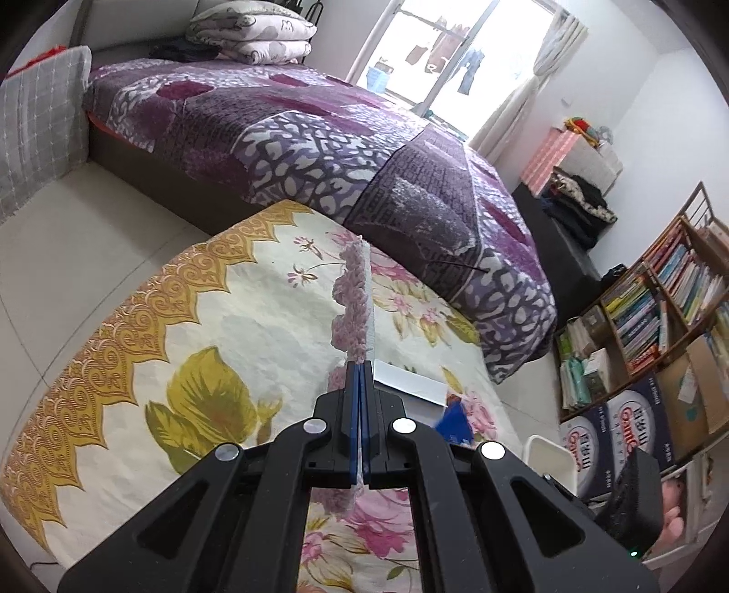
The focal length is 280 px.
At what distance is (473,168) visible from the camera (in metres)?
1.051

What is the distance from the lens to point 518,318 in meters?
0.535

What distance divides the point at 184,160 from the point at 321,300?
0.505 metres

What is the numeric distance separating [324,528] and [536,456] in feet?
1.501

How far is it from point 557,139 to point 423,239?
206.8cm

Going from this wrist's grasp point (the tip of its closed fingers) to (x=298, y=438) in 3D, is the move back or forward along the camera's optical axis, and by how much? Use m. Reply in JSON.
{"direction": "back", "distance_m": 0.058}

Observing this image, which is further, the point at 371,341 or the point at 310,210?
the point at 310,210

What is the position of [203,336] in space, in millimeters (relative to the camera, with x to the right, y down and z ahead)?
(-175, 39, 281)

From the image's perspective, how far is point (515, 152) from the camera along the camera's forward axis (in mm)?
1867

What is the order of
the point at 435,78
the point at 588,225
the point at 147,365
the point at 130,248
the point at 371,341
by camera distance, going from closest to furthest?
the point at 371,341 < the point at 147,365 < the point at 130,248 < the point at 588,225 < the point at 435,78

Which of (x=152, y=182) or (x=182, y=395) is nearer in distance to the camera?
(x=182, y=395)

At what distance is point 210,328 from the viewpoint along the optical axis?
291 millimetres

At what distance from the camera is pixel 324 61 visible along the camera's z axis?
1.790 m

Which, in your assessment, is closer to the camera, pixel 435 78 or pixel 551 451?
pixel 551 451

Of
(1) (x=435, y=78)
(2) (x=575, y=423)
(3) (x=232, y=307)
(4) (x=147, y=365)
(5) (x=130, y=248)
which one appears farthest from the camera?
(1) (x=435, y=78)

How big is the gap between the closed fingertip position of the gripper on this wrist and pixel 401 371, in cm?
20.5

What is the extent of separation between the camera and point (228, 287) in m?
0.335

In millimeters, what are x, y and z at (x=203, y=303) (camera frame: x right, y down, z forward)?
(-189, 2, 304)

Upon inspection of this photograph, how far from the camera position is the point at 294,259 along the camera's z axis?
39.9cm

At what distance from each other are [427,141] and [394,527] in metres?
1.199

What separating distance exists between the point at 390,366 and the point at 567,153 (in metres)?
2.036

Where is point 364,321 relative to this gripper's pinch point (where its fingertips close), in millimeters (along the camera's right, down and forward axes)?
(3, -25, 9)

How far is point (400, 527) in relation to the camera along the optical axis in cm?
23.7

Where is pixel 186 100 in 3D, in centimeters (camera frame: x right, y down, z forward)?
(-43.2, -50.4, 46.3)

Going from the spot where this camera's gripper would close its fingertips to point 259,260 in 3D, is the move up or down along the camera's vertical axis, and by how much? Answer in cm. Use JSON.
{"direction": "up", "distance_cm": 9.2}

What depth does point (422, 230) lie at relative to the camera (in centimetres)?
50.5

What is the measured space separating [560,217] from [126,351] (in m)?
1.984
